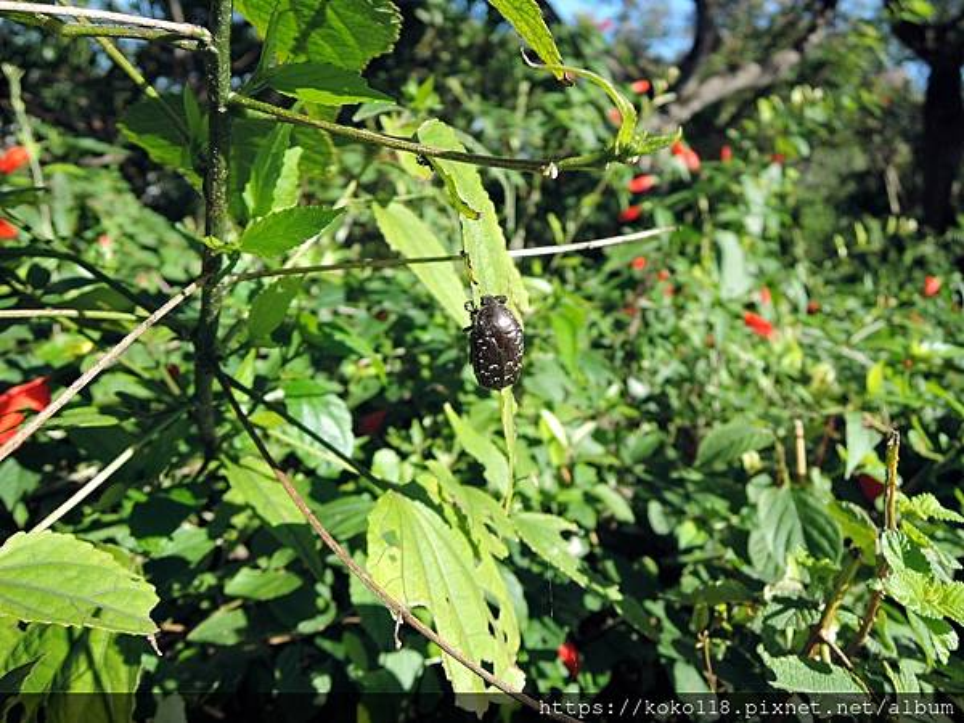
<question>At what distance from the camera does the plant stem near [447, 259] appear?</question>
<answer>Approx. 25.3 cm</answer>
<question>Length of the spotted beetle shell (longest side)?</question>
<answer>Approx. 2.2 cm</answer>
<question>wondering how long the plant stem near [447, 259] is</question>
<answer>Approx. 11.1 cm</answer>
